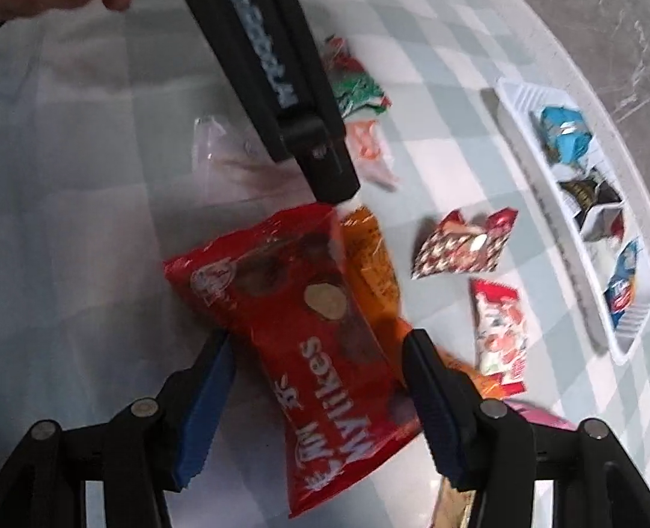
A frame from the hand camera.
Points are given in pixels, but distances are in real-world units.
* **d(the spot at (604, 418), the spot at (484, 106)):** 30.2 centimeters
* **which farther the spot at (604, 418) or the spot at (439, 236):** the spot at (604, 418)
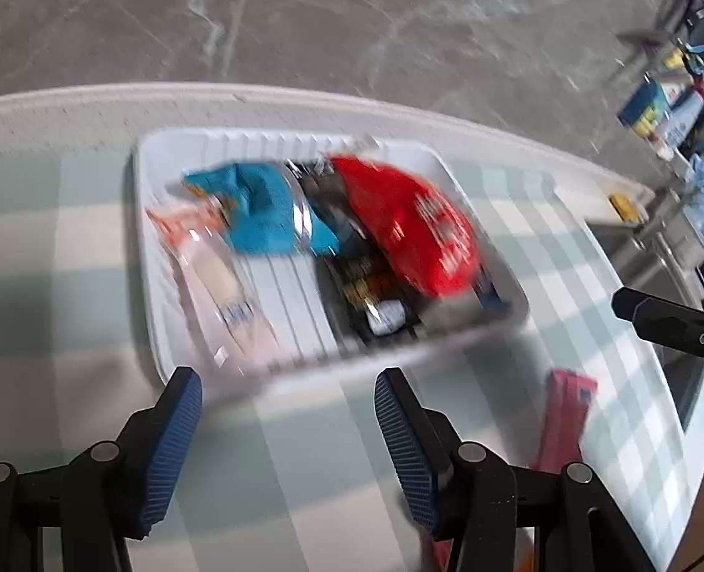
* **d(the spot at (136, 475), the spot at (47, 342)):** 15.1 centimeters
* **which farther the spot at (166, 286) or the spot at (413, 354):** the spot at (413, 354)
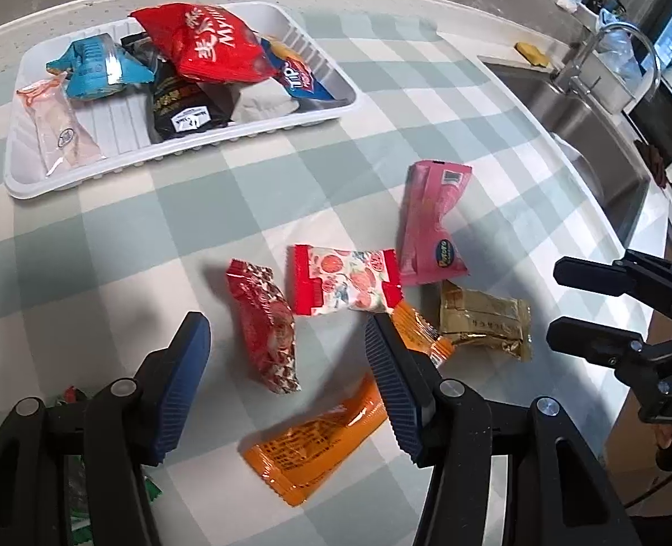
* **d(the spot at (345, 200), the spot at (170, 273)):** 13.0 centimeters
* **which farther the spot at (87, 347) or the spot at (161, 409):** the spot at (87, 347)
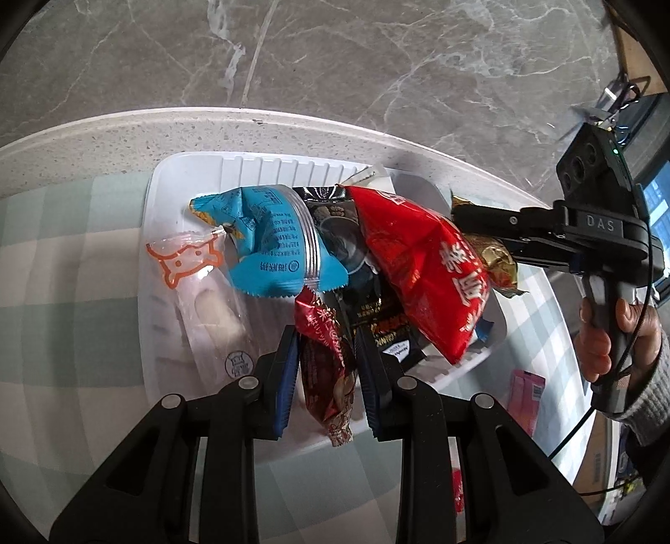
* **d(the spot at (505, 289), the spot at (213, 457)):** 17.8 centimeters
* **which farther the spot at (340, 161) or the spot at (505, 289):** the spot at (340, 161)
